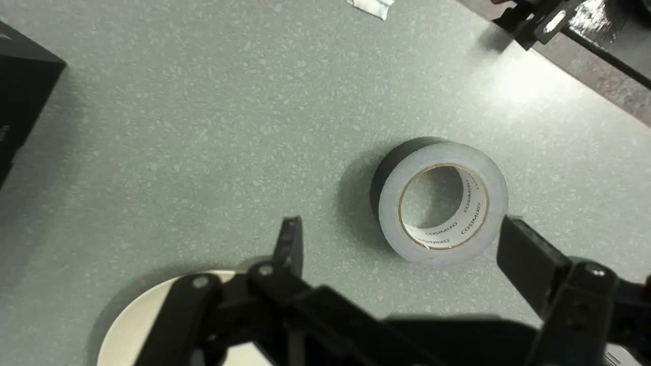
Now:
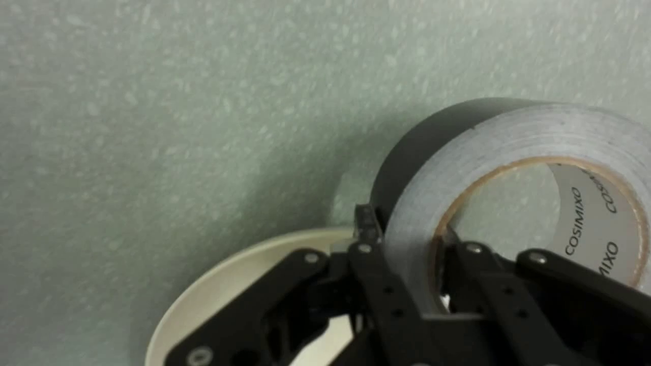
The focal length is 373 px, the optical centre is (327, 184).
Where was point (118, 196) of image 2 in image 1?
[143, 217]
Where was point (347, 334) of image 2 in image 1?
[248, 357]
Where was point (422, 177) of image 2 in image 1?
moved
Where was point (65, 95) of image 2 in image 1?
[144, 155]
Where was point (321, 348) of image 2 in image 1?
[227, 362]
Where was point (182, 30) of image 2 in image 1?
[217, 144]
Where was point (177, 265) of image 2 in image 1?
[158, 270]
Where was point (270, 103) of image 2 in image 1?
[249, 193]
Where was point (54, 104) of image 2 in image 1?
[135, 158]
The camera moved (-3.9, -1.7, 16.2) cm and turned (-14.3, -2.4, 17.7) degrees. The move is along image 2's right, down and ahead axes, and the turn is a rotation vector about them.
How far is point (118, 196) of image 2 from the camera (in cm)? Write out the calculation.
In image 1: (143, 217)
Lens distortion: small
Corrected for the turn = (143, 217) rotated by (14.3, 2.4, -17.7) degrees = (167, 176)
Disparity in x = 167 - 118 = 49 px
Pixels from centre = 167 - 327 = -160 px
Depth = (focal length * move right - pixels from centre * move ahead) / disparity = (373 * (-3.9) - (-160) * 16.2) / 49 = (-1454.7 - (-2592)) / 49 = 1137.3 / 49 = 23.2 cm
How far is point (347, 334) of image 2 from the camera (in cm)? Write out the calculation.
In image 1: (248, 357)
Lens distortion: small
Corrected for the turn = (248, 357) rotated by (14.3, 2.4, -17.7) degrees = (308, 266)
Disparity in y = 266 - 334 = -68 px
Pixels from centre = 266 - 184 = 82 px
Depth = (focal length * move down - pixels from centre * move ahead) / disparity = (373 * (-1.7) - 82 * 16.2) / (-68) = (-634.1 - 1328.4) / (-68) = -1962.5 / (-68) = 28.9 cm
